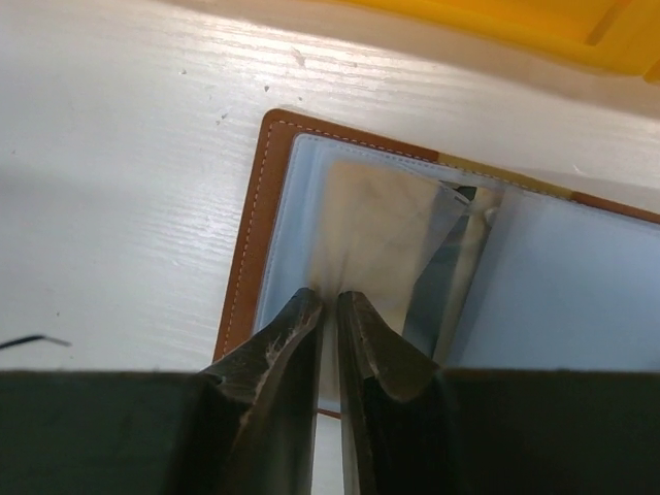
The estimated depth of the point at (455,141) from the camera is 145 millimetres.
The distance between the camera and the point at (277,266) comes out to 156 millimetres.
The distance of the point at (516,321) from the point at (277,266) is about 82 millimetres.
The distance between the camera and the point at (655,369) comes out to 144 millimetres.
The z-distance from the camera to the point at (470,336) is 150 millimetres.
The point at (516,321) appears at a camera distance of 146 millimetres.
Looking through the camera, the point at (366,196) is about 148 millimetres away.
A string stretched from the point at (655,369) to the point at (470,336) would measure 61 millimetres.
